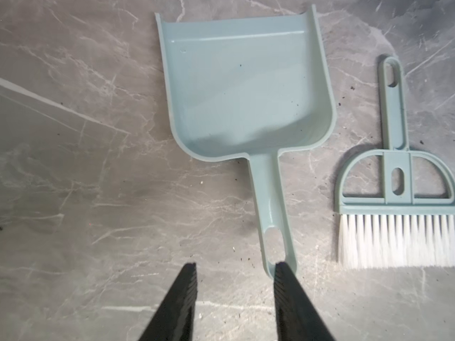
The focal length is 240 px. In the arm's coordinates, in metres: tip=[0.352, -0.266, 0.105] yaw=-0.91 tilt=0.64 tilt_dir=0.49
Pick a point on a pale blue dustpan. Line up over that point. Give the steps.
Pale blue dustpan: at (243, 87)
Going straight down, the gripper lands at: (220, 233)
Gap right in the picture ~ 0.018 m
Gap up in the picture ~ 0.108 m
Picture right, in the arm's axes = (cos(yaw), sin(yaw)) = (cos(-0.91), sin(-0.91)) = (0.614, -0.790)
Picture up, in the arm's axes = (-sin(yaw), cos(yaw)) = (0.790, 0.614)
Move = gap right * picture right + gap up * picture up = 0.018 * (0.614, -0.790) + 0.108 * (0.790, 0.614) = (0.096, 0.052) m
Target = tip + move = (0.352, -0.266) + (0.096, 0.052) = (0.448, -0.214) m
Distance to move = sqrt(0.096**2 + 0.052**2) = 0.109 m
Lined up already (within 0.02 m)? 0.109 >= 0.02, so no
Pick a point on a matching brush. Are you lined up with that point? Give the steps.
Matching brush: at (394, 190)
Going straight down, the gripper lands at: (220, 233)
Gap right in the picture ~ 0.148 m
Gap up in the picture ~ 0.029 m
Picture right, in the arm's axes = (cos(yaw), sin(yaw)) = (cos(-0.91), sin(-0.91)) = (0.614, -0.790)
Picture up, in the arm's axes = (-sin(yaw), cos(yaw)) = (0.790, 0.614)
Move = gap right * picture right + gap up * picture up = 0.148 * (0.614, -0.790) + 0.029 * (0.790, 0.614) = (0.114, -0.099) m
Target = tip + move = (0.352, -0.266) + (0.114, -0.099) = (0.466, -0.365) m
Distance to move = sqrt(0.114**2 + (-0.099)**2) = 0.151 m
Lined up (within 0.02 m)? 0.151 >= 0.02, so no
